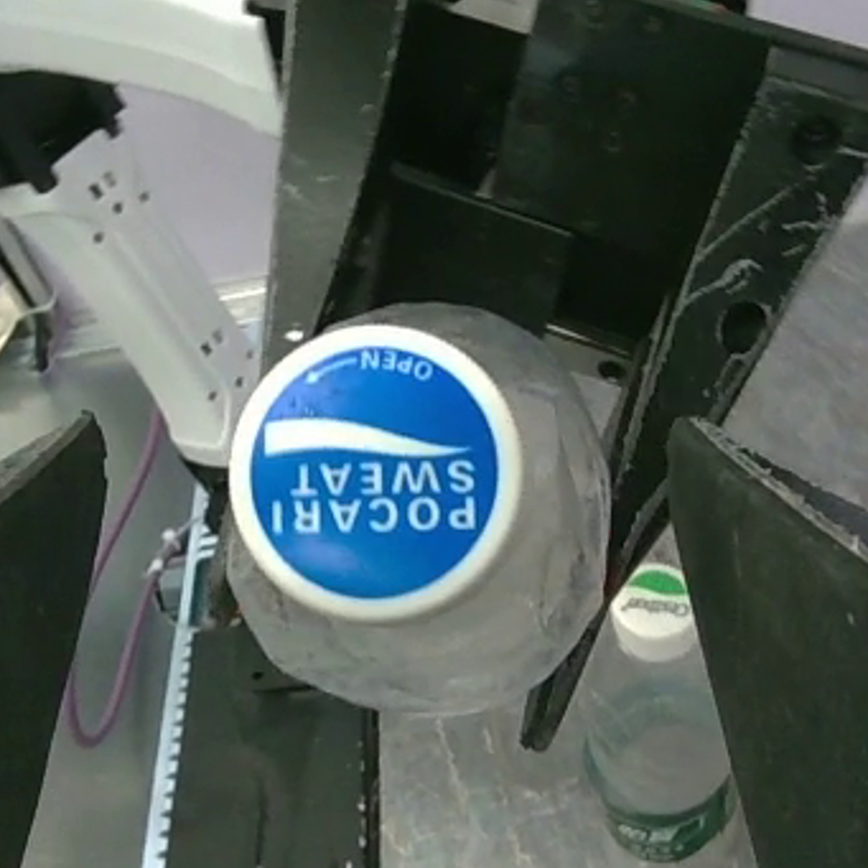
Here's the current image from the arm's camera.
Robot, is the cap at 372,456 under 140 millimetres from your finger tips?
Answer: Yes
